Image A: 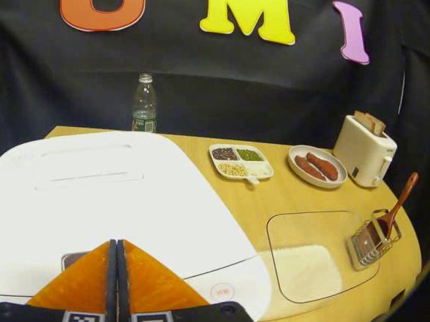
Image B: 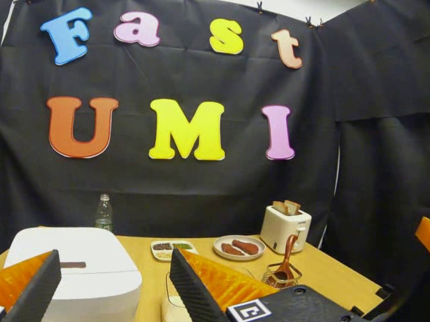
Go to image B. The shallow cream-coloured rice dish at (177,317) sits 15.2 in from the camera.
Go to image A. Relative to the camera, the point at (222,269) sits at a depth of 6.6 in.
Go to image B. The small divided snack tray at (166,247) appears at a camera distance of 31.1 in.
